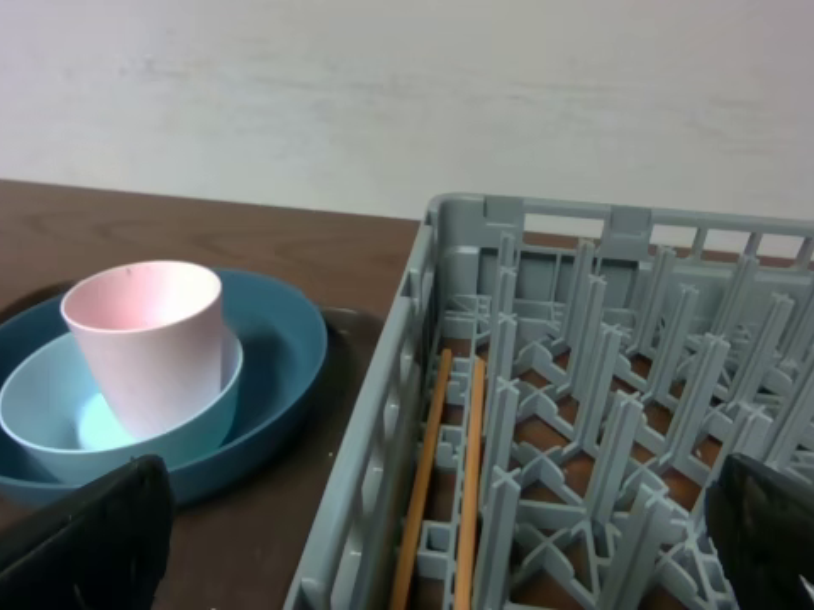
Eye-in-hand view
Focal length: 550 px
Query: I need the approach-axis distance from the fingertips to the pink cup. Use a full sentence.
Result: The axial distance from the jaws to the pink cup is 0.211 m.
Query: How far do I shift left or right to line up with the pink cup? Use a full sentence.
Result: Taken left-right from the claw, the pink cup is located 0.168 m to the left.
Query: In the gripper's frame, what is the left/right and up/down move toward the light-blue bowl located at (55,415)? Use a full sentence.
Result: In the gripper's own frame, pointing the fingers straight at the light-blue bowl located at (55,415) calls for a shift of 0.212 m to the left and 0.113 m down.
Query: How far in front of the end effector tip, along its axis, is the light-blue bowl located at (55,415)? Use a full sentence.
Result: Projected onto the approach axis, the distance from the fingertips to the light-blue bowl located at (55,415) comes to 0.177 m.
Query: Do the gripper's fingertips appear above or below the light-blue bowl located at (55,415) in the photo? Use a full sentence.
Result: The gripper's fingertips appear below the light-blue bowl located at (55,415) in the photo.
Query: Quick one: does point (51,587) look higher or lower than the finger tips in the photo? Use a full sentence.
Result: In the photo, point (51,587) appears lower than the finger tips.
